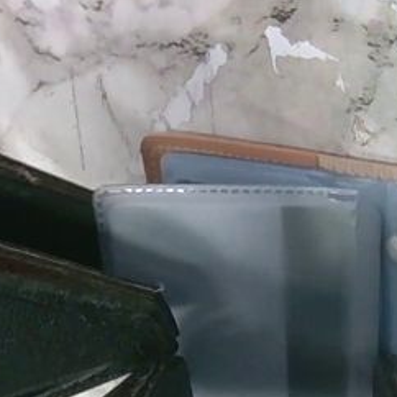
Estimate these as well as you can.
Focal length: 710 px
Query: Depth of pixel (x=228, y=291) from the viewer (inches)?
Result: 5.7 in
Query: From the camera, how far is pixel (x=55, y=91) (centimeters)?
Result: 24.1 cm
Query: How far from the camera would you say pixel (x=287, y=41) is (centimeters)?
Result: 15.2 cm
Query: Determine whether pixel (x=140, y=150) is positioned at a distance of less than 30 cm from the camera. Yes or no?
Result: Yes
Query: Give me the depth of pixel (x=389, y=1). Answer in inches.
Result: 5.1 in
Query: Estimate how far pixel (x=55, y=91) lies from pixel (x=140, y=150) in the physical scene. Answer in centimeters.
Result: 4.9 cm
